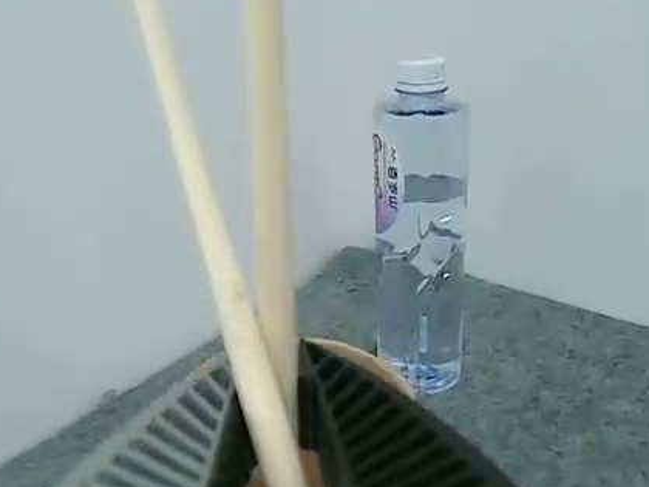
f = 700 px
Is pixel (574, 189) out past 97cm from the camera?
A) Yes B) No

B) No

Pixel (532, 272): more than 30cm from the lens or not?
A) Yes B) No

A) Yes

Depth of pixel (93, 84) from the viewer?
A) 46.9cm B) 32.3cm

A) 46.9cm

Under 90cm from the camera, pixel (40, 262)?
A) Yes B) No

A) Yes

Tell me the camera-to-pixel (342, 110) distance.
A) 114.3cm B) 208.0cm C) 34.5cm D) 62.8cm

D) 62.8cm

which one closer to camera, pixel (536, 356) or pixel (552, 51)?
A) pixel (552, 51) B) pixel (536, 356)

B) pixel (536, 356)

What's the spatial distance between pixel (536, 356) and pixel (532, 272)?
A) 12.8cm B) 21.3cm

B) 21.3cm

